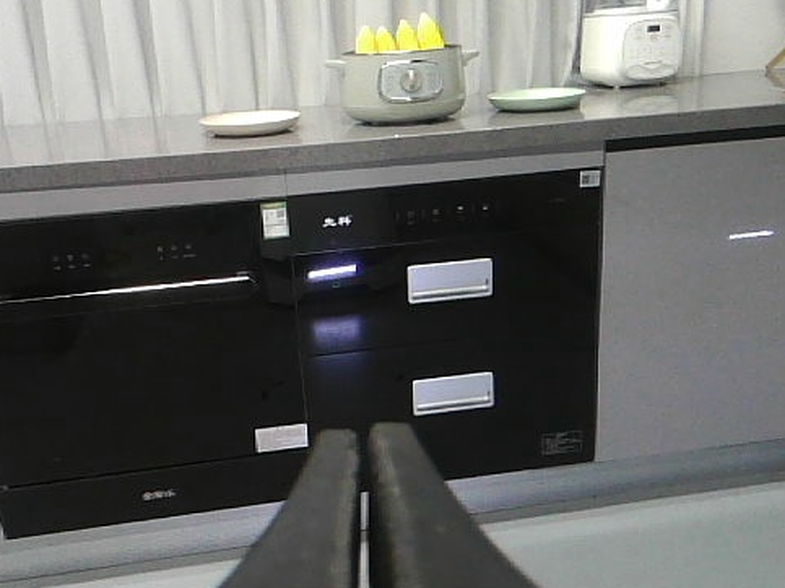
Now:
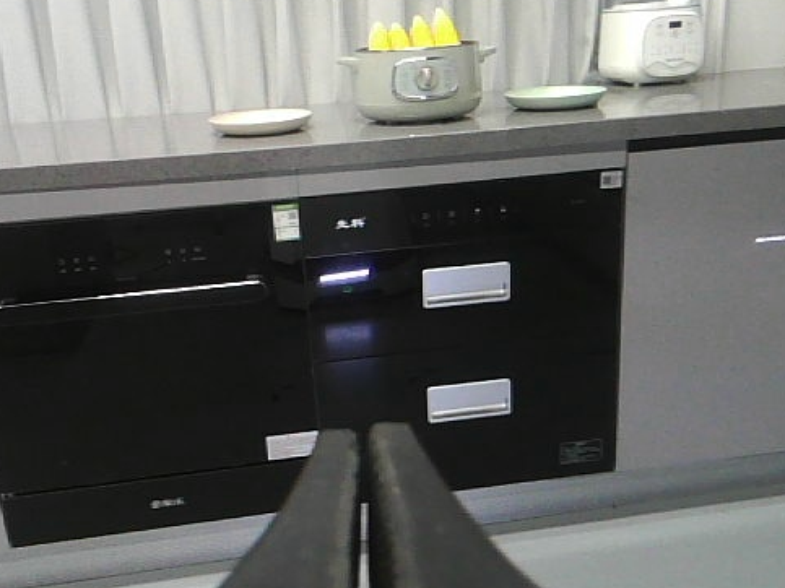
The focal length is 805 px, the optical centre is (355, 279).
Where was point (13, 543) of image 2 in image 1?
[8, 535]
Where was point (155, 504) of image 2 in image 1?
[146, 496]
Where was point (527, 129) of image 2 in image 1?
[508, 129]
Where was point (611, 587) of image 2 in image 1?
[592, 573]
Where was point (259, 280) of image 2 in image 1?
[248, 276]
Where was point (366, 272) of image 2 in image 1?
[353, 268]
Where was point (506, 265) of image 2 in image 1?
[488, 262]
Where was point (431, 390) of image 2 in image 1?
[416, 383]
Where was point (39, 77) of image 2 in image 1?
[33, 80]
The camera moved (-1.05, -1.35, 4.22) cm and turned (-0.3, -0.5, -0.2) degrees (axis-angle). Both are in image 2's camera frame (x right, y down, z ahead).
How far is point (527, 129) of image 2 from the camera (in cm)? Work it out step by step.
Match in image 1: (508, 129)
Lens distortion: small
Corrected for the turn = (508, 129) rotated by (0.3, 0.5, 0.2) degrees = (516, 125)
Disparity in x = 516 − 527 = -11 px
Pixels from centre = 516 − 355 = 161 px
Depth = (focal length × move right − pixels from centre × move ahead) ÷ disparity = (805 × (-1.05) − 161 × 4.22) ÷ (-11) = (-845.25 − 679.42) ÷ (-11) = -1524.67 ÷ (-11) = 138.6 cm
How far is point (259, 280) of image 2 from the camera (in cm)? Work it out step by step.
Match in image 1: (248, 276)
Lens distortion: small
Corrected for the turn = (248, 276) rotated by (0.3, 0.5, 0.2) degrees = (255, 271)
Disparity in y = 271 − 280 = -9 px, too small to triangulate
Estimated depth ≈ 140.7 cm
